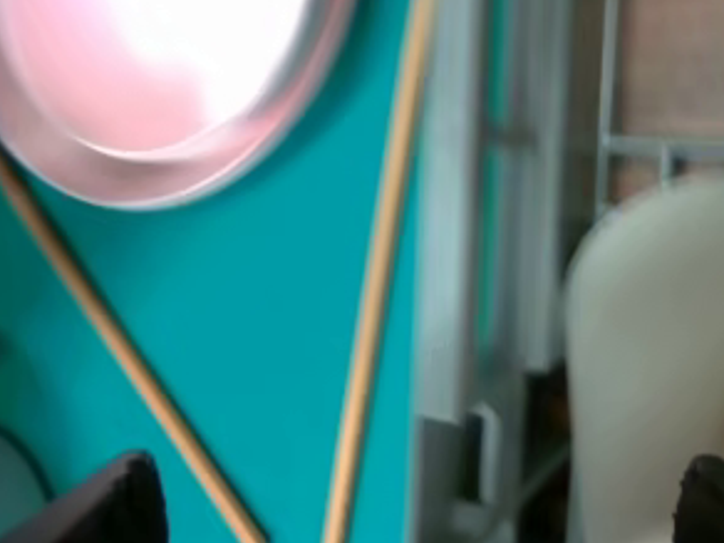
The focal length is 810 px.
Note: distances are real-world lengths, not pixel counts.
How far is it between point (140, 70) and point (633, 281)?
0.215 m

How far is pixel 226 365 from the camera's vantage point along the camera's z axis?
0.301 meters

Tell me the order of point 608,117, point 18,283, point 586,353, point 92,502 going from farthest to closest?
point 18,283 → point 608,117 → point 586,353 → point 92,502

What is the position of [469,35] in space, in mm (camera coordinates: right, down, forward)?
(20, -43, 142)

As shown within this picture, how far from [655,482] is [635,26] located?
13.9 cm

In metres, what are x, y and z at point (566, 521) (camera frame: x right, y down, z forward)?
(0.057, 0.069, 0.226)

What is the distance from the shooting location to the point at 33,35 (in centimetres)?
32.4

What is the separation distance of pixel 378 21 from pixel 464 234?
13.2cm

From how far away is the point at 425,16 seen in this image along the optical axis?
0.246 meters

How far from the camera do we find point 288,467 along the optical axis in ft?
0.961

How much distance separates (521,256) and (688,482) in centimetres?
9.4

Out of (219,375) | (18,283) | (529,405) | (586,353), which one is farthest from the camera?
(18,283)

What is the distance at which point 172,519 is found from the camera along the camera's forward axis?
322 mm

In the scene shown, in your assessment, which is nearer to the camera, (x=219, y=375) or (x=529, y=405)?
(x=529, y=405)

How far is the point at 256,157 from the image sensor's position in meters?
0.273

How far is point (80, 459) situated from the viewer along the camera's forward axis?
1.124 feet

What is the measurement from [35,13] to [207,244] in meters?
0.122

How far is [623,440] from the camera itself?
14.0cm

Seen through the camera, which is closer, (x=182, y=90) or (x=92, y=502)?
(x=92, y=502)

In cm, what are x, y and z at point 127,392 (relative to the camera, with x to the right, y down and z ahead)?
(-9.1, 4.7, 32.6)

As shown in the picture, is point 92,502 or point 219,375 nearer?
point 92,502

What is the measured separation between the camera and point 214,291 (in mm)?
300

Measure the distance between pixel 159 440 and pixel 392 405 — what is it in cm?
10.3
